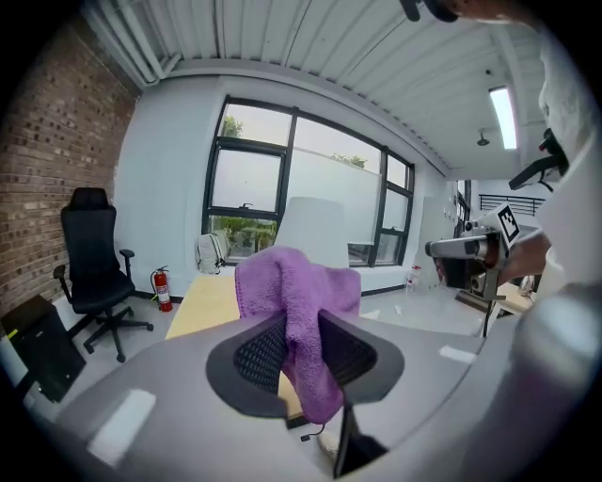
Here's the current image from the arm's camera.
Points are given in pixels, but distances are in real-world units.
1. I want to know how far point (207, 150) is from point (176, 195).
About 59.0 centimeters
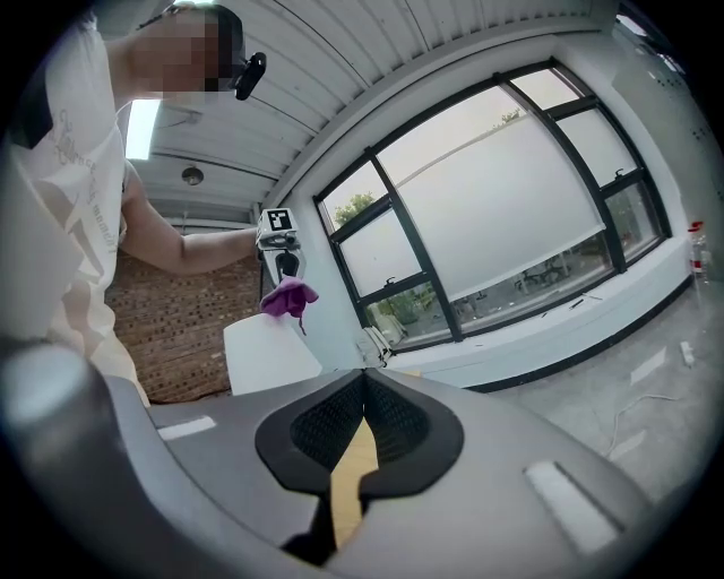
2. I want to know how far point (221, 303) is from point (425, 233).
About 243.8 centimeters
